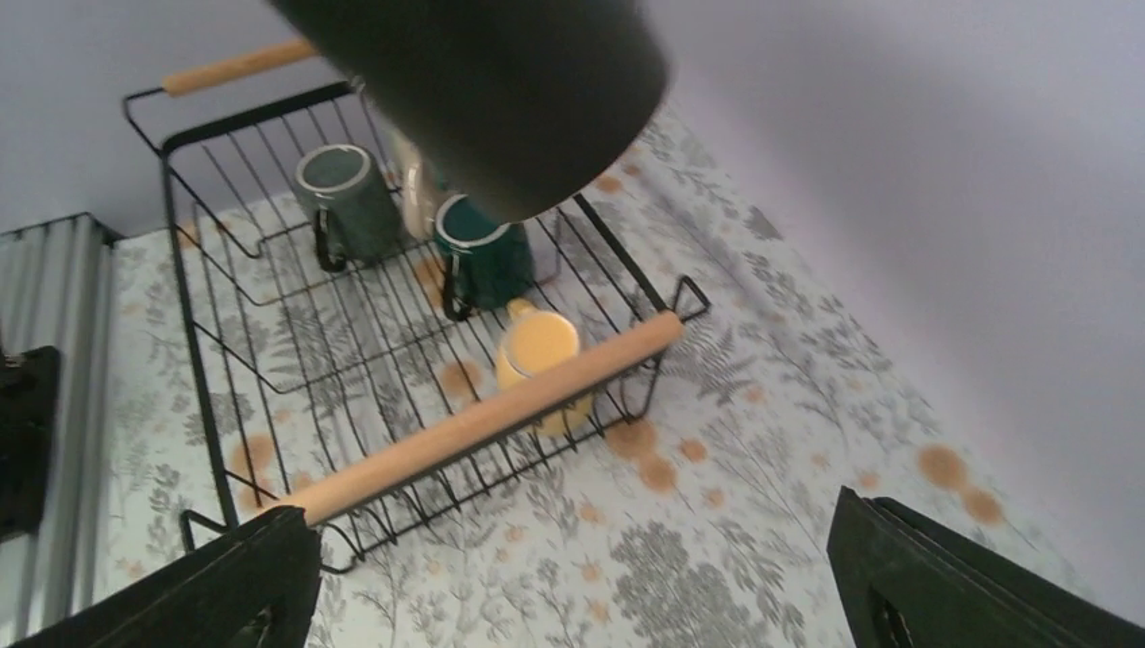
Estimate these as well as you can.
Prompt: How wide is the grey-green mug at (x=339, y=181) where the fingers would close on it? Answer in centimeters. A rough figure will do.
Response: Roughly 8 cm.

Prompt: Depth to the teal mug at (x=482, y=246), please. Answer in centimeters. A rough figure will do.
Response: That's 51 cm.

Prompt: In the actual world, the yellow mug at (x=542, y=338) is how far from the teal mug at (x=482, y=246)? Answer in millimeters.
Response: Estimated: 133 mm.

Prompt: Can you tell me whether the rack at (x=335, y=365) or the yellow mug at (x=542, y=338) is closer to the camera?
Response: The yellow mug, it seems.

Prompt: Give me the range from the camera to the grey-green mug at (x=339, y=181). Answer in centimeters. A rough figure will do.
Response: Close to 58 cm.

